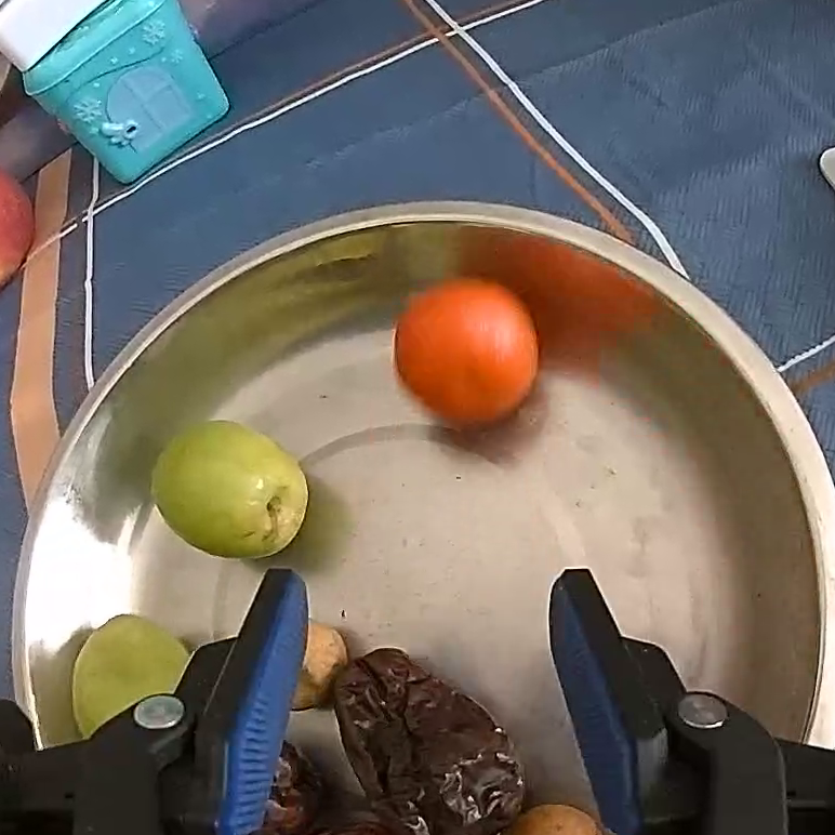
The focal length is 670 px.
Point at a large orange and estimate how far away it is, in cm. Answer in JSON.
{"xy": [465, 334], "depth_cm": 17.0}
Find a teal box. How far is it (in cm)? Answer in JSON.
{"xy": [129, 80], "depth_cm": 25.5}
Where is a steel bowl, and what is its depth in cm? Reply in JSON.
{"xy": [663, 461], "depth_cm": 17.4}
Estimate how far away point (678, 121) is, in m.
0.225
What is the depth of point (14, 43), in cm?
21.5
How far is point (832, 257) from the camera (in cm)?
18.7
